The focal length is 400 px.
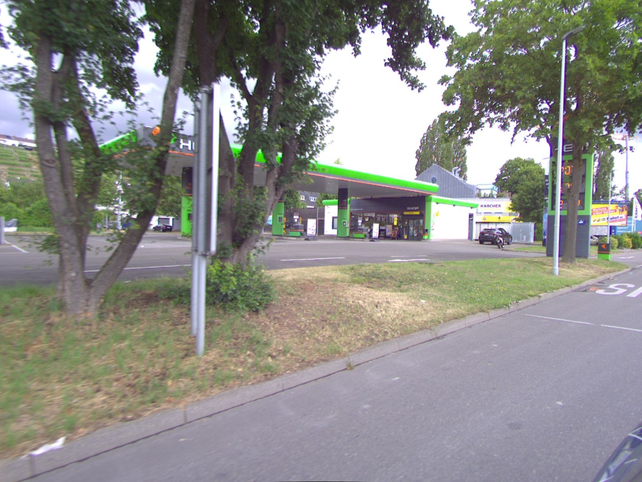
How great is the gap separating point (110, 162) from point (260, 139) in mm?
1915

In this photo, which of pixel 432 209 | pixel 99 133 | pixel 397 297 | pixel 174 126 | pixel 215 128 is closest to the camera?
pixel 215 128

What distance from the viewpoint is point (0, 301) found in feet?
16.2

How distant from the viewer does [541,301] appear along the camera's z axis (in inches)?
367

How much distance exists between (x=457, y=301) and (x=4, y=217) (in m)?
50.7

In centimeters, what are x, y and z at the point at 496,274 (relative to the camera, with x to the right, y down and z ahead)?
(540, 101, 1226)

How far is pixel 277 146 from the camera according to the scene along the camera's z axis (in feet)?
18.8

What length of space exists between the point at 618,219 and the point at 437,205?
2560 centimetres

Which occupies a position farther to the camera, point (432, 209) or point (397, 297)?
point (432, 209)

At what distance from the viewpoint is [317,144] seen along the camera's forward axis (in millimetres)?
5664

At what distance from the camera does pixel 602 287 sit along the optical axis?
39.8 ft

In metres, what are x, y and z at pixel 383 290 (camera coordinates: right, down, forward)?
(1.27, 0.96, 8.02)

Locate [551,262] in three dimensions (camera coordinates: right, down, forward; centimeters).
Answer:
(991, 88, 1712)

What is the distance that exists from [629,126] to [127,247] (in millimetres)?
19599

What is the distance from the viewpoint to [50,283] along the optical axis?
716cm

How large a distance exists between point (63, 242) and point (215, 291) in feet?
6.35

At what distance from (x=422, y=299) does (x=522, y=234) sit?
132ft

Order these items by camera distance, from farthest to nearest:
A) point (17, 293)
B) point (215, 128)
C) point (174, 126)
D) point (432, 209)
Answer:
point (432, 209)
point (17, 293)
point (174, 126)
point (215, 128)

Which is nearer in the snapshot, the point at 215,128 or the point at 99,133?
the point at 215,128

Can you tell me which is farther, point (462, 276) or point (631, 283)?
point (631, 283)

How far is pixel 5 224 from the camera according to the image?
134 ft

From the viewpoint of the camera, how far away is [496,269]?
1337cm

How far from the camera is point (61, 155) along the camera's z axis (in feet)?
14.2
